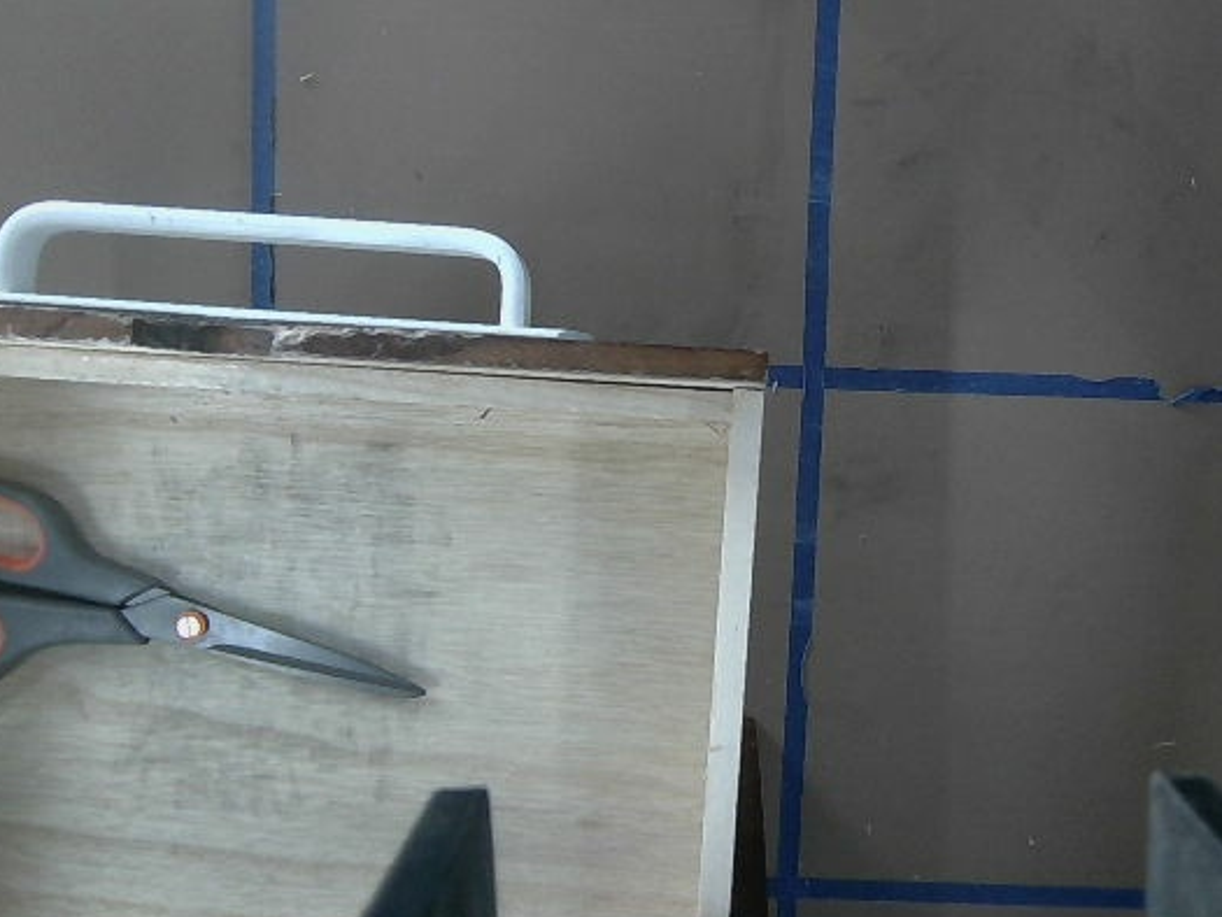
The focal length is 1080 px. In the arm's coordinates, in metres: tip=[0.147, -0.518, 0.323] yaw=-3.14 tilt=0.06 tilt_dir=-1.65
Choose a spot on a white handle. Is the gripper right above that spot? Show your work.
White handle: at (22, 238)
Going straight down, the gripper lands at: (763, 511)
Gap right in the picture ≈ -0.230 m
Gap up in the picture ≈ 0.108 m
Picture right, in the arm's axes = (cos(yaw), sin(yaw)) = (cos(-3.14), sin(-3.14)) = (-1.000, -0.002)
Picture up, in the arm's axes = (-sin(yaw), cos(yaw)) = (0.002, -1.000)
Move = gap right · picture right + gap up · picture up = -0.230 · (-1.000, -0.002) + 0.108 · (0.002, -1.000) = (0.230, -0.108) m
Target = tip + move = (0.147, -0.518) + (0.230, -0.108) = (0.377, -0.626) m
Length of the move = √(0.230² + (-0.108)²) = 0.254 m
Lined up (within 0.02 m)? 0.254 ≥ 0.02, so no
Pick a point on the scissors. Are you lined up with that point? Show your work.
Scissors: at (54, 592)
Going straight down, the gripper lands at: (763, 511)
Gap right in the picture ≈ -0.239 m
Gap up in the picture ≈ -0.007 m
Picture right, in the arm's axes = (cos(yaw), sin(yaw)) = (cos(-3.14), sin(-3.14)) = (-1.000, -0.002)
Picture up, in the arm's axes = (-sin(yaw), cos(yaw)) = (0.002, -1.000)
Move = gap right · picture right + gap up · picture up = -0.239 · (-1.000, -0.002) + (-0.007) · (0.002, -1.000) = (0.239, 0.007) m
Target = tip + move = (0.147, -0.518) + (0.239, 0.007) = (0.386, -0.511) m
Length of the move = √(0.239² + 0.007²) = 0.239 m
Lined up (within 0.02 m)? 0.239 ≥ 0.02, so no
